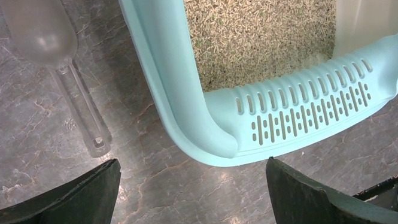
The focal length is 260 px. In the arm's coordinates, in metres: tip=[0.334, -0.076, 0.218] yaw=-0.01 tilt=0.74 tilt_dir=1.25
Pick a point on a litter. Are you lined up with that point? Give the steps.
Litter: pixel (256, 29)
Going straight down, the gripper lands at: (162, 129)
Error right in the picture: about 0.144 m
Error up in the picture: about 0.118 m
Picture right, in the arm's axes = (cos(yaw), sin(yaw)) = (cos(-0.01), sin(-0.01)) = (1.000, -0.010)
Picture up, in the arm's axes = (-sin(yaw), cos(yaw)) = (0.010, 1.000)
Move = error right * picture right + error up * picture up = 0.144 * (1.000, -0.010) + 0.118 * (0.010, 1.000) = (0.145, 0.117) m
Goal = tip + move = (0.334, -0.076) + (0.145, 0.117) = (0.479, 0.041) m
Distance to move = sqrt(0.145^2 + 0.117^2) = 0.186 m
Lined up (within 0.02 m)? 0.186 >= 0.02, so no
